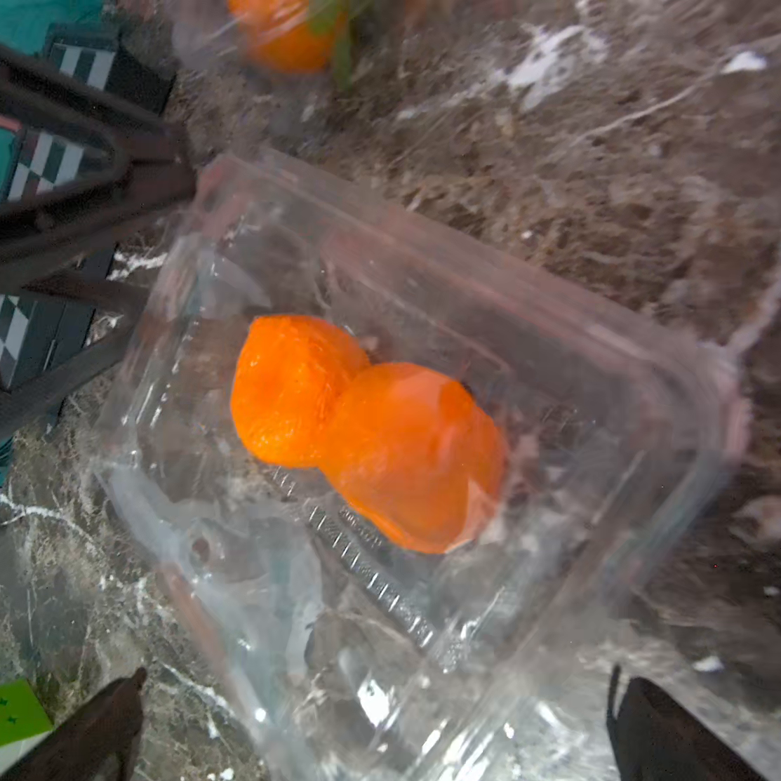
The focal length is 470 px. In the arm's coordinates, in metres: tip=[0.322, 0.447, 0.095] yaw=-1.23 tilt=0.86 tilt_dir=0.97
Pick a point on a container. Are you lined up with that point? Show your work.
Container: pixel (379, 653)
Spot straight below the gripper: (507, 638)
Gap right in the picture ≈ -0.050 m
Gap up in the picture ≈ -0.011 m
Picture right, in the arm's axes = (cos(yaw), sin(yaw)) = (cos(-1.23), sin(-1.23)) = (0.334, -0.942)
Picture up, in the arm's axes = (-sin(yaw), cos(yaw)) = (0.942, 0.334)
Move = gap right · picture right + gap up · picture up = -0.050 · (0.334, -0.942) + (-0.011) · (0.942, 0.334) = (-0.027, 0.043) m
Goal = tip + move = (0.322, 0.447) + (-0.027, 0.043) = (0.295, 0.490) m
Length of the move = √((-0.027)² + 0.043²) = 0.051 m
Lined up (within 0.02 m)? 0.051 ≥ 0.02, so no
